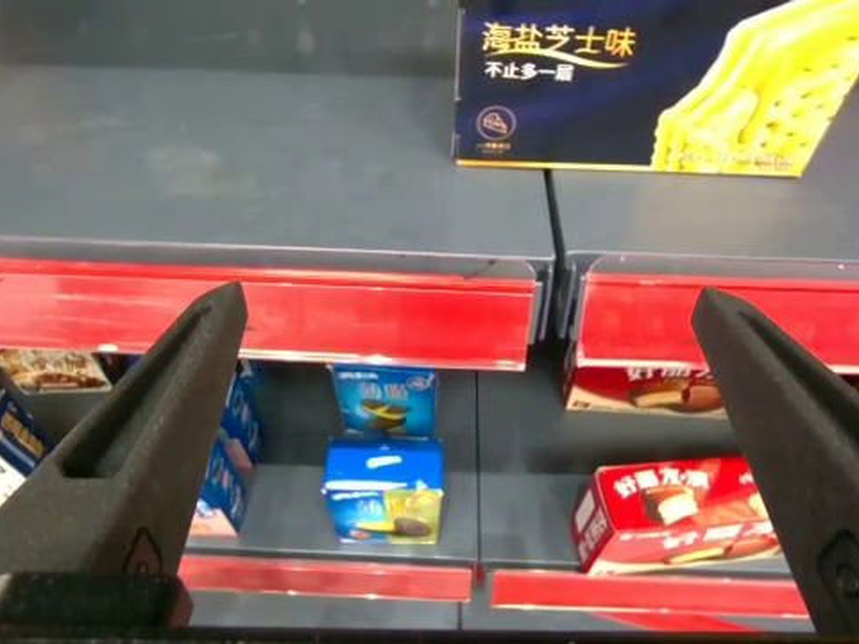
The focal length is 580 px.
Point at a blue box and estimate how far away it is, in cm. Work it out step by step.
Position in the image: (385, 473)
Endpoints: (324, 490), (442, 492)
Size in the image = √((442 − 324)² + (492 − 490)²) = 118 px
Physical size ≈ 9.6 cm
Distance from the camera = focal length × physical size / size in the image = 580 × 9.6 / 118 = 47.2 cm
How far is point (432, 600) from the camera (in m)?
0.575
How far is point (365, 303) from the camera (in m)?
0.237
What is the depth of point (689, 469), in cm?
49.2
